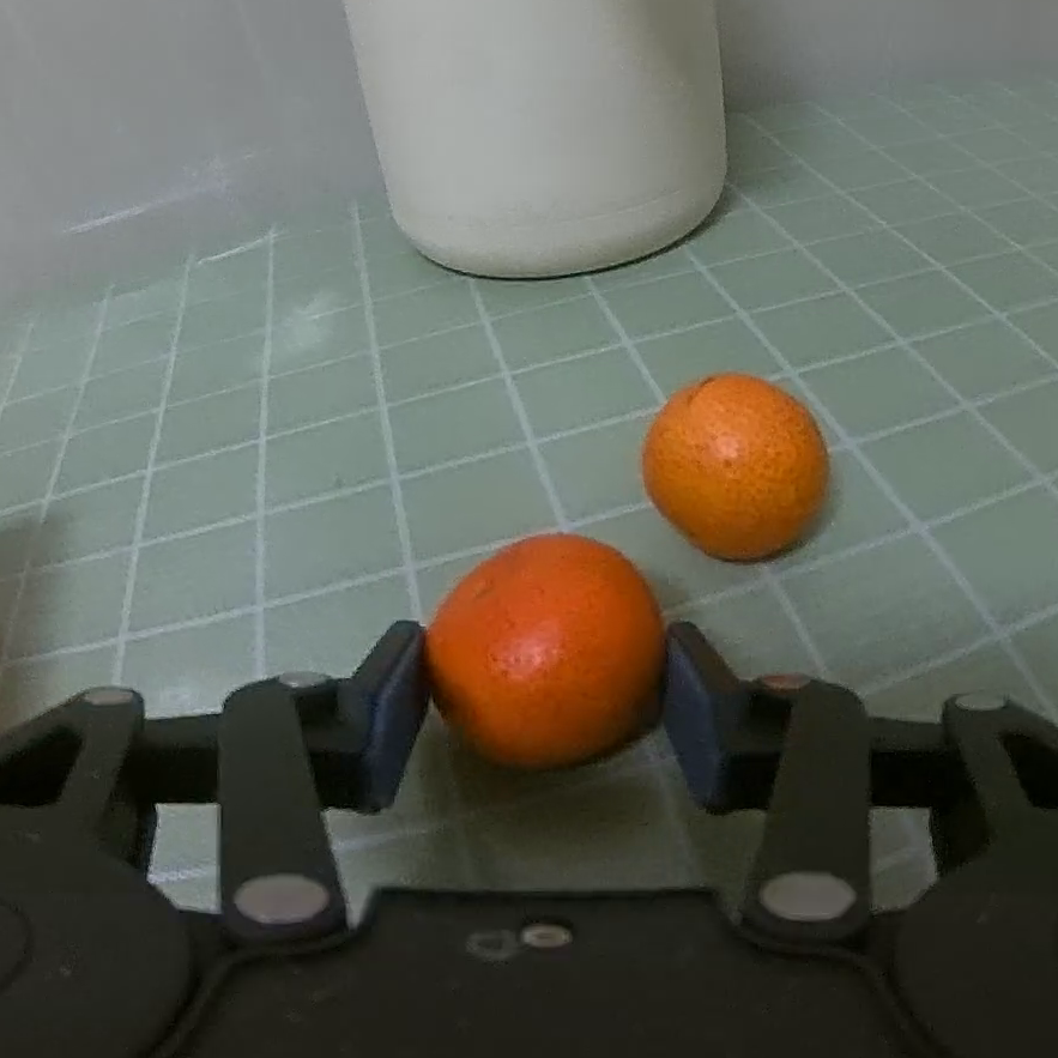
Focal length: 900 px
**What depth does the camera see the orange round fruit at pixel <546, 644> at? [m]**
0.132 meters

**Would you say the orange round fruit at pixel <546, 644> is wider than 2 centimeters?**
yes

